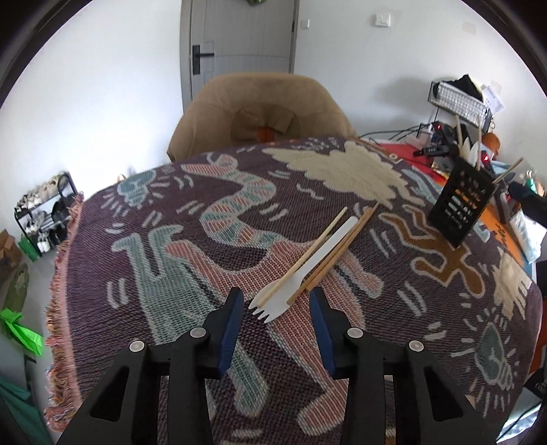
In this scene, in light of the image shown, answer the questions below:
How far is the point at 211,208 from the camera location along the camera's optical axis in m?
0.254

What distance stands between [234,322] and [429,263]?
9.53 inches

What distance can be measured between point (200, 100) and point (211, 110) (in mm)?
52

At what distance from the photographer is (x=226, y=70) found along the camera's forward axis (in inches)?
43.53

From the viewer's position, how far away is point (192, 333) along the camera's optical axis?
77 millimetres

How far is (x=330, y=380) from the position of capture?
12.7cm

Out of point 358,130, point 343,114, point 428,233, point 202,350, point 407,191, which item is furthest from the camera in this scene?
point 358,130

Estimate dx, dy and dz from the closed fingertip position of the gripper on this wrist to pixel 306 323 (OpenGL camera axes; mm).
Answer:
(26, -35, -30)

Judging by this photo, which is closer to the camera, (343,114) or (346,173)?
(346,173)

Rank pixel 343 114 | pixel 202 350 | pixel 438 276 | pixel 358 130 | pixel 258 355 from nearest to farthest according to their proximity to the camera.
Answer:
pixel 202 350
pixel 258 355
pixel 438 276
pixel 343 114
pixel 358 130

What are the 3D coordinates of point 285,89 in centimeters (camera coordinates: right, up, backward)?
(3.1, 45.2, -52.8)

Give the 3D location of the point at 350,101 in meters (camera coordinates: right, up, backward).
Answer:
(0.442, 0.799, -0.987)

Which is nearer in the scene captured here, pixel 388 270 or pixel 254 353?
pixel 254 353

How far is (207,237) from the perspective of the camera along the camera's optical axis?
0.728ft

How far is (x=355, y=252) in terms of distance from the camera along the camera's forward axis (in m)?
0.218

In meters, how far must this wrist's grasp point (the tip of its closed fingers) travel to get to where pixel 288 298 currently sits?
0.043

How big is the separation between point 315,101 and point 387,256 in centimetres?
53.6

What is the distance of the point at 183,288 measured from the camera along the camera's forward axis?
0.174 metres

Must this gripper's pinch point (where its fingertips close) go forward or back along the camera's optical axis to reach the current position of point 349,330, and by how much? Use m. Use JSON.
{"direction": "back", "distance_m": 0.052}

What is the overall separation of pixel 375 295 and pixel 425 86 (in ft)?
3.249

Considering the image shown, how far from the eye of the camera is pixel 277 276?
0.622ft

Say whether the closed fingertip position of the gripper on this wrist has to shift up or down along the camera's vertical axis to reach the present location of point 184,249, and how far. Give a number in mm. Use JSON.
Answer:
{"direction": "up", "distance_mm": 23}

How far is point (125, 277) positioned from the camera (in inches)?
6.87

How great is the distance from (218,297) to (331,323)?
11.4cm

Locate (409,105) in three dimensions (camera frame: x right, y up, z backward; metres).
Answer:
(0.626, 0.616, -0.688)

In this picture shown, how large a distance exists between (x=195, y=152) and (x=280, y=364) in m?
0.552

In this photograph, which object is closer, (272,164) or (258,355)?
(258,355)
